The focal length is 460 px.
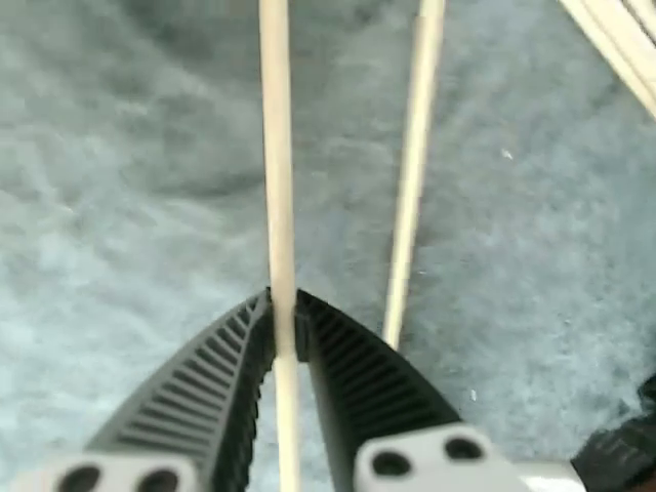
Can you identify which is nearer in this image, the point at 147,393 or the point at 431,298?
the point at 147,393

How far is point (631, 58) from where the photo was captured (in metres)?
0.147

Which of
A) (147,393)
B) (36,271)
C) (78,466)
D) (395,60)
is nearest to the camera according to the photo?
(78,466)

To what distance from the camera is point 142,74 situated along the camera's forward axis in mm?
150

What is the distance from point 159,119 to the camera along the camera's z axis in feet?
0.514

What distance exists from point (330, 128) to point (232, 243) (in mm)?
57

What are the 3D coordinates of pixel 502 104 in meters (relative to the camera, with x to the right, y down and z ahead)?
(0.057, -0.048, 0.151)

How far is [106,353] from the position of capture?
20.2 centimetres

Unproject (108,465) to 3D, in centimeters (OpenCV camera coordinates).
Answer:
(-3.3, 3.3, 7.1)

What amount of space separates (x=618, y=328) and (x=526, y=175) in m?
0.081

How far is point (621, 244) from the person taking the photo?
0.172 m

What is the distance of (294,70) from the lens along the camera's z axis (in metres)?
0.149

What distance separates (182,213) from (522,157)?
0.122 meters

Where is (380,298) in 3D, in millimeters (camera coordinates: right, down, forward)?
(22, 20, 188)

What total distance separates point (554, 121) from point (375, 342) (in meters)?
0.103

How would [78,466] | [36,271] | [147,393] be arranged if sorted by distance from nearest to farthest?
[78,466], [147,393], [36,271]

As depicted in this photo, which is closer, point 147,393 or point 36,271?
point 147,393

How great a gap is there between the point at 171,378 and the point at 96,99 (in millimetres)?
107

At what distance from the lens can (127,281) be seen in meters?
0.186

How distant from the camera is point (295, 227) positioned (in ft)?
0.571

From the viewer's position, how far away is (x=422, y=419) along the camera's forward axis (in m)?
0.083
